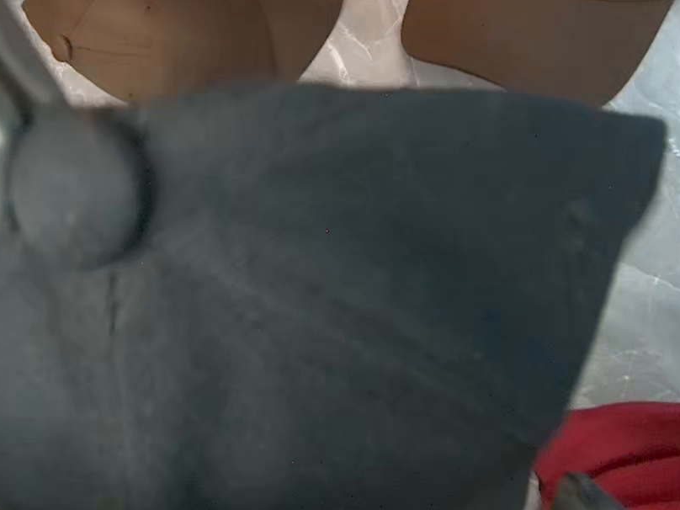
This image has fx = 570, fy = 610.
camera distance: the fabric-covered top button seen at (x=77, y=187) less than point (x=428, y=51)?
yes

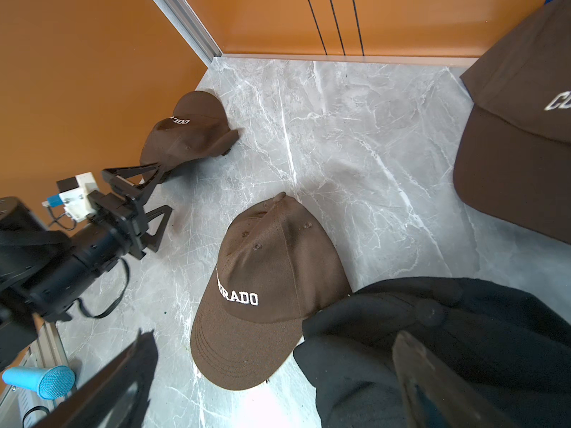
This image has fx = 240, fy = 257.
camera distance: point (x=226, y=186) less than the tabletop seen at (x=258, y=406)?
no

